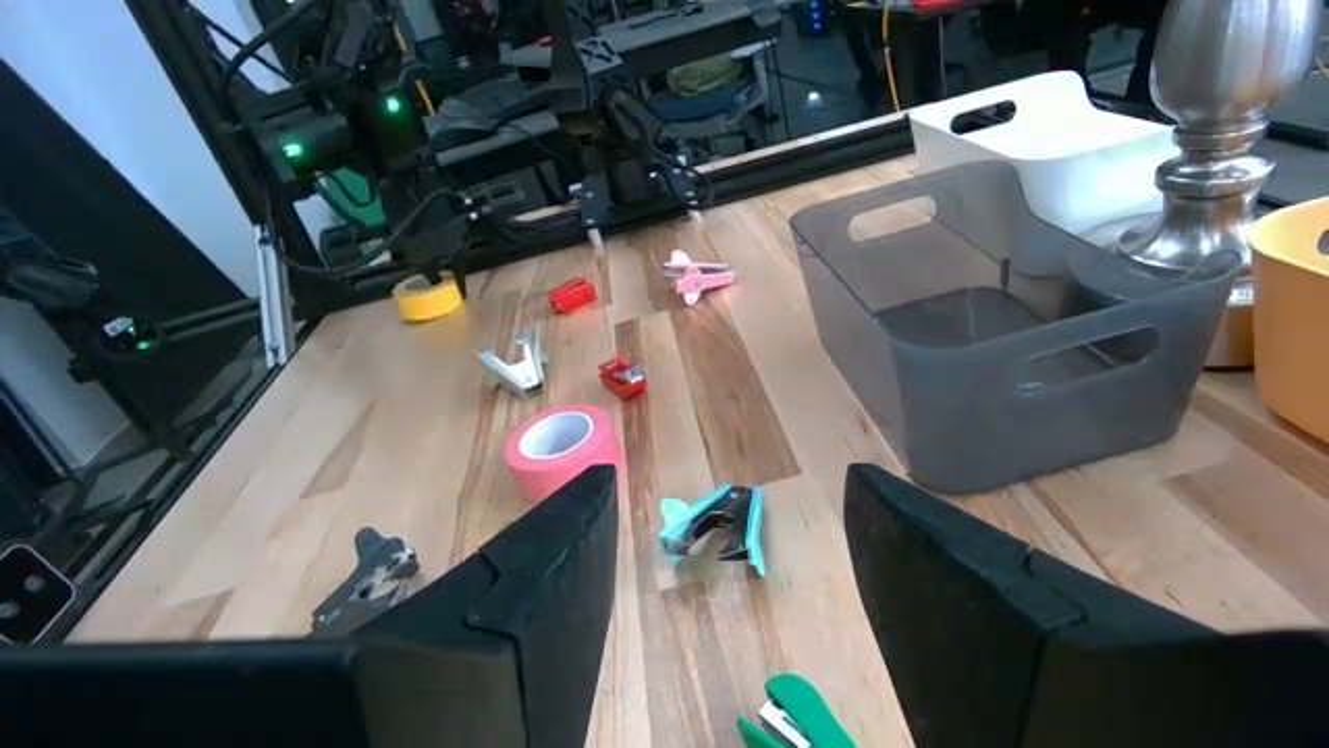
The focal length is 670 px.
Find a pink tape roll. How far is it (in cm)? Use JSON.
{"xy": [565, 443], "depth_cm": 38.4}
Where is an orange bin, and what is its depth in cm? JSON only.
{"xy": [1290, 239], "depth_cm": 27.3}
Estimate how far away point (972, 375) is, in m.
0.256
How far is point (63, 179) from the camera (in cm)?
232.8
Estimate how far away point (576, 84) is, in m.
0.648
